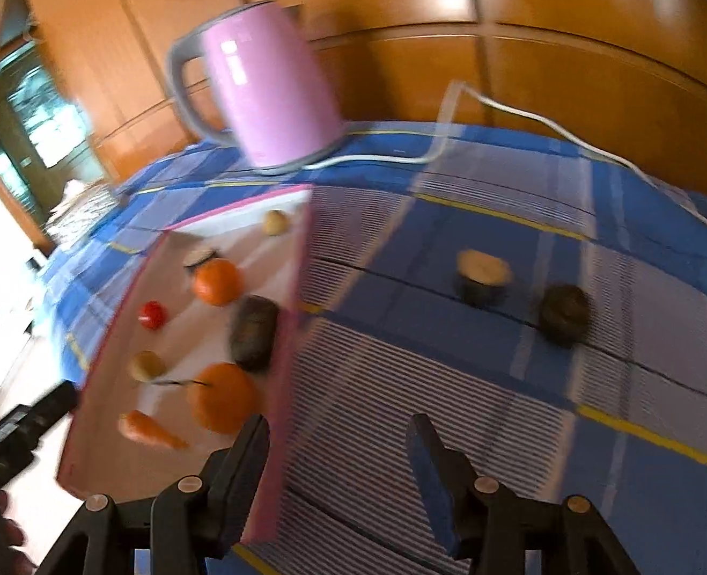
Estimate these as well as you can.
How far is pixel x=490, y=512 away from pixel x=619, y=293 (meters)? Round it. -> 0.22 m
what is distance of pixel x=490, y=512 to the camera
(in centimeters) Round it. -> 6 cm
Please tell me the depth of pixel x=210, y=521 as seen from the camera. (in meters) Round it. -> 0.06 m
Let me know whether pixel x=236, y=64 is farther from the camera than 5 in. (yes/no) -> Yes
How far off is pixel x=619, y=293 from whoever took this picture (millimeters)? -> 188 mm
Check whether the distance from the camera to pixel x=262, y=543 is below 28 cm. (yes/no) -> Yes
